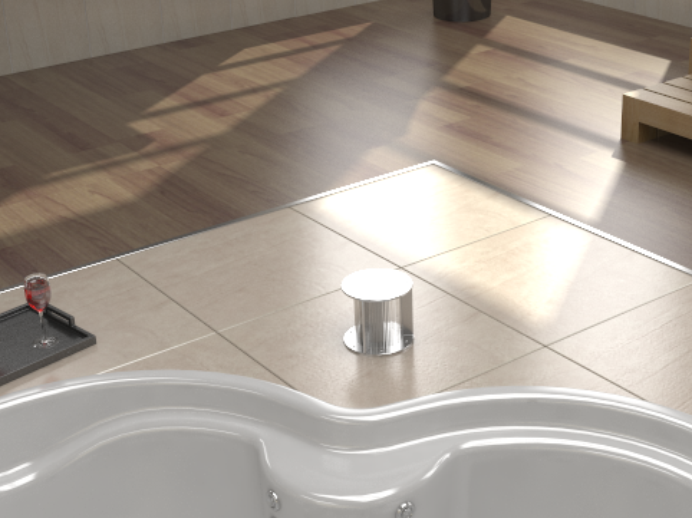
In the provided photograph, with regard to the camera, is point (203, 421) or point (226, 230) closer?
point (203, 421)

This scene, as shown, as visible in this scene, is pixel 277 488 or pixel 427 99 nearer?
pixel 277 488

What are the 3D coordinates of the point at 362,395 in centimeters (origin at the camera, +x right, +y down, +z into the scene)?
(3, 27, 252)

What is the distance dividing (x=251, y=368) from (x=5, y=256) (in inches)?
34.9

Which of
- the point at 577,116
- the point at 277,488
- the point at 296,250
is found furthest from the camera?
the point at 577,116

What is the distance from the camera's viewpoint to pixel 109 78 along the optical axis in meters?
4.55

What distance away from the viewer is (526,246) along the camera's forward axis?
3118mm

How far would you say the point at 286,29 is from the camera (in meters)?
5.08

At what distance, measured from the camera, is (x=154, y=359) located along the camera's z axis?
2.69 meters

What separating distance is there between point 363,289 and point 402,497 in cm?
50

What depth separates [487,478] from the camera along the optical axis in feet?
8.09

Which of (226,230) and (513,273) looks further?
(226,230)

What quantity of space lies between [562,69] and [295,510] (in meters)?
2.54

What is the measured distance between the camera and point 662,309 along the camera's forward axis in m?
2.79

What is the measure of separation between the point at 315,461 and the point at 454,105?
198 cm

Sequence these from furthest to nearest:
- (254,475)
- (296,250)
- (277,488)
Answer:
(296,250)
(254,475)
(277,488)

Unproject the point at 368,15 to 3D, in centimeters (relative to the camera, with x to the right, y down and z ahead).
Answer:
(9, -101, 525)

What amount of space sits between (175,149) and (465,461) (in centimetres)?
174

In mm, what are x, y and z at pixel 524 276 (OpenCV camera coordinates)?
(419, 40, 2966)

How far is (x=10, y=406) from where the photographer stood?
99.3 inches

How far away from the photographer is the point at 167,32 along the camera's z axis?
495 centimetres

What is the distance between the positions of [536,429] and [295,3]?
10.4 ft

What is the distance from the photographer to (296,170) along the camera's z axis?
365 cm
